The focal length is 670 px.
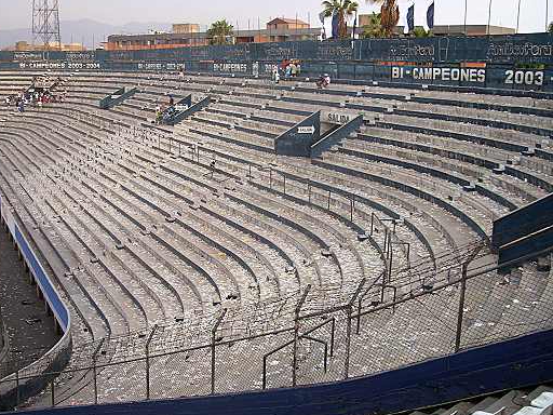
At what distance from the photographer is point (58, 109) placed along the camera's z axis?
4198 cm

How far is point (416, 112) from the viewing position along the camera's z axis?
19.3 metres

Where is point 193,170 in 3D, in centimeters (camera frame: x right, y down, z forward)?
(-275, -124, 2236)

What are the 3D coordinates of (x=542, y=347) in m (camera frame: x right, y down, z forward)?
(2.41, 1.27, 6.13)

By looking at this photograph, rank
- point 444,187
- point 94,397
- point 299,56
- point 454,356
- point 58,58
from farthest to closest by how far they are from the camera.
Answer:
point 58,58
point 299,56
point 444,187
point 94,397
point 454,356

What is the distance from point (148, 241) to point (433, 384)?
12.2m

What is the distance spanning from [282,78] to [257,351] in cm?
2102

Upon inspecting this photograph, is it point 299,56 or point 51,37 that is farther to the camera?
point 51,37

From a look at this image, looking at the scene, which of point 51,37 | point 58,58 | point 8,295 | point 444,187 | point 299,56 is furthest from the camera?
point 51,37

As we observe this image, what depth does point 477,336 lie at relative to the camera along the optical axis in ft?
23.4

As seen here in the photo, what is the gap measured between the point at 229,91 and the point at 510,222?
22266 millimetres

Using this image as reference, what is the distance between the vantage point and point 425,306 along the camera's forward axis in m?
8.51

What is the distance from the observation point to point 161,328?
42.1 ft

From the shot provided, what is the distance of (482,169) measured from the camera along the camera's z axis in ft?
48.2

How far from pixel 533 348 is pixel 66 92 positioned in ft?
142

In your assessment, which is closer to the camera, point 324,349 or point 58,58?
point 324,349

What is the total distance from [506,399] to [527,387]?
0.30 meters

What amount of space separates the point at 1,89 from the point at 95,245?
3493 centimetres

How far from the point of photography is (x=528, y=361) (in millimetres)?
6214

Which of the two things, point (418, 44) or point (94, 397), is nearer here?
point (94, 397)

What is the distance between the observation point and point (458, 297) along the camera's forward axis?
8.37 metres

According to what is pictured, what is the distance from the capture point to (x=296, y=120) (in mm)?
23357

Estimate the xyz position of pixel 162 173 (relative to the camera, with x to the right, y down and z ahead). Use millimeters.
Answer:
(-3939, -1177, 23249)
